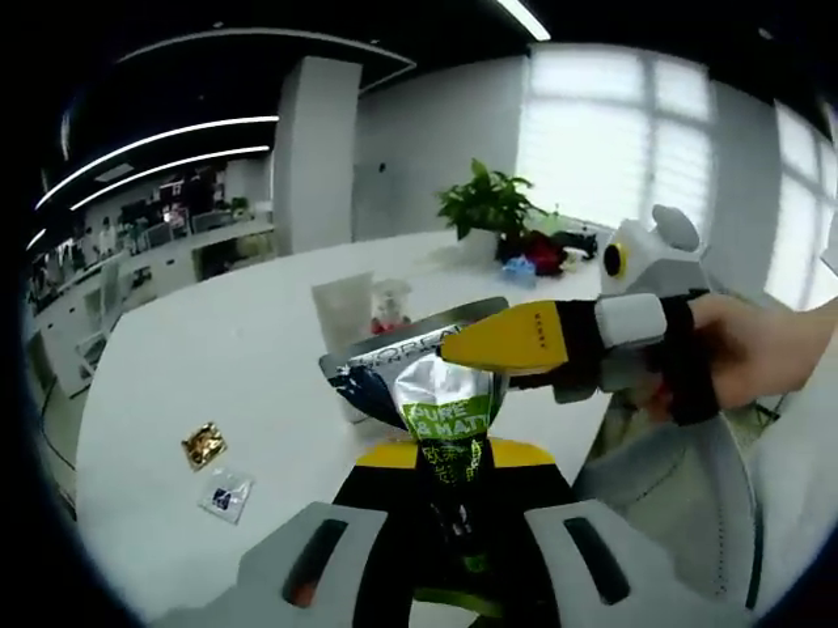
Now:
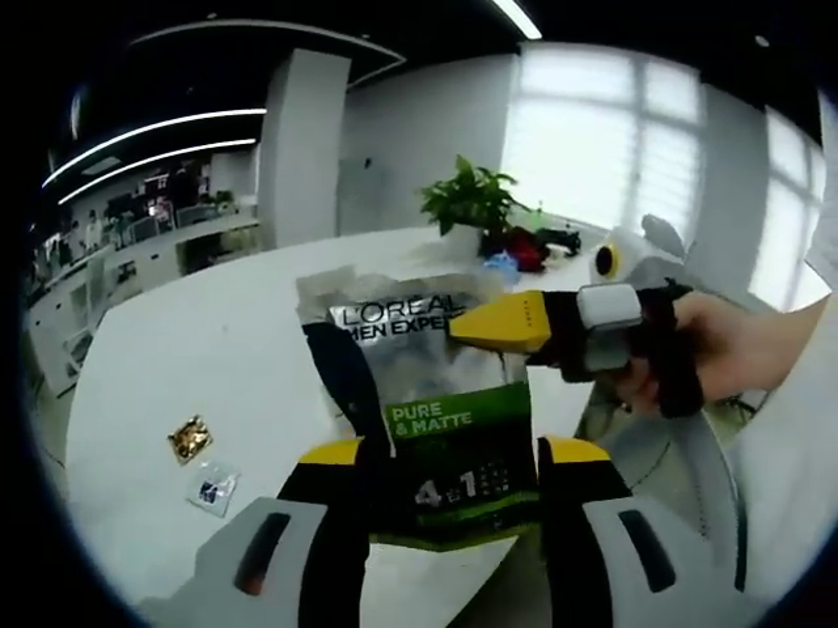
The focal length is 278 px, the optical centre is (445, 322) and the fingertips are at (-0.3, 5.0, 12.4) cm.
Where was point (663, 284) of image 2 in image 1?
[684, 292]
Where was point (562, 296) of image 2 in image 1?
[578, 306]
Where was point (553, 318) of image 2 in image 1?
[568, 333]
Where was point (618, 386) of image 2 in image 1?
[633, 393]
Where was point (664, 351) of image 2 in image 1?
[680, 357]
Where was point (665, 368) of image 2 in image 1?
[679, 375]
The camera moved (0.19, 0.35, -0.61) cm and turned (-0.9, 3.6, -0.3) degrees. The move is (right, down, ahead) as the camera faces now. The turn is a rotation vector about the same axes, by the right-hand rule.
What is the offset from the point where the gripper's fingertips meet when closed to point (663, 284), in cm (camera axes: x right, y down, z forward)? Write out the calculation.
In image 1: (684, 292)
Lens distortion: too large to triangulate
Depth by eye ≈ 13.8 cm
Right of the camera ≈ 14.1 cm
Down from the camera ≈ -2.5 cm
Offset = (right, down, depth) - fingertips = (14.1, -2.5, 13.8) - (-0.3, 5.0, 12.4) = (14.4, -7.5, 1.4) cm
Between the fingers? no
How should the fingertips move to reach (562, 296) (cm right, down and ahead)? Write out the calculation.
In image 1: (578, 306)
Lens distortion: small
Without the rotation = (578, 306) rotated by (0.9, -3.6, 0.3) degrees = (557, 303)
Parallax in y = 303 - 296 = 7 px, too small to triangulate
Depth by eye ≈ 13.4 cm
Right of the camera ≈ 6.0 cm
Down from the camera ≈ -1.3 cm
Offset = (right, down, depth) - fingertips = (6.0, -1.3, 13.4) - (-0.3, 5.0, 12.4) = (6.3, -6.3, 1.0) cm
Between the fingers? no
